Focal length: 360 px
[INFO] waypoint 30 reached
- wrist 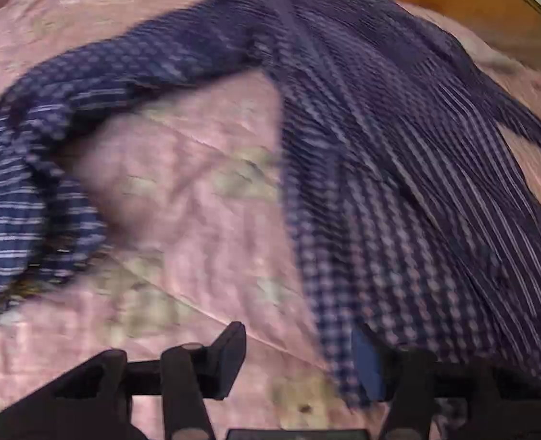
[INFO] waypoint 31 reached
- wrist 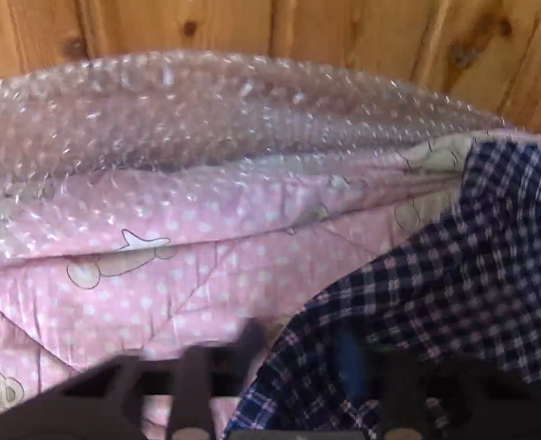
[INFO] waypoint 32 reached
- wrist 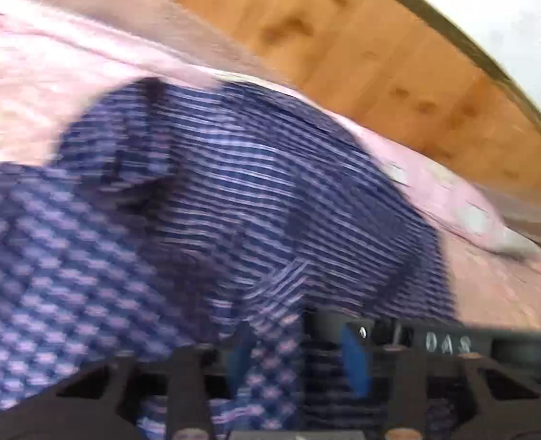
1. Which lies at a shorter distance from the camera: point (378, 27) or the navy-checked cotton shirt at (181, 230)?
navy-checked cotton shirt at (181, 230)
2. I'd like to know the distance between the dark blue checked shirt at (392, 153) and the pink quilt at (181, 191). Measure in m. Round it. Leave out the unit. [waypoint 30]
0.20
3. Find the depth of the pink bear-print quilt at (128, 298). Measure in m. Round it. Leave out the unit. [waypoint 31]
0.14
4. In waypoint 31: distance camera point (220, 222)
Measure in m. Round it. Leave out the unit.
0.16
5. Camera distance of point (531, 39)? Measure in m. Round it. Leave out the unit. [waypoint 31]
0.18
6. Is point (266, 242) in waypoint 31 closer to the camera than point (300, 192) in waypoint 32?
yes
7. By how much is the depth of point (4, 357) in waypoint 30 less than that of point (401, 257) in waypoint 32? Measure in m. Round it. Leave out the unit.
0.20
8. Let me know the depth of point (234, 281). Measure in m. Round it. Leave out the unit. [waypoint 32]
0.24
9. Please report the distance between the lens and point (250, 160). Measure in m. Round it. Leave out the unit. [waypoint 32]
0.31
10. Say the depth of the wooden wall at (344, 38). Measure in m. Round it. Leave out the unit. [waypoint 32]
0.37
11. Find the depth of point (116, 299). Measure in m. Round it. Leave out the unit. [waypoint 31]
0.14
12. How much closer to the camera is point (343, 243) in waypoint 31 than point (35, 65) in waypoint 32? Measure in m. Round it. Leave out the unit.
0.12
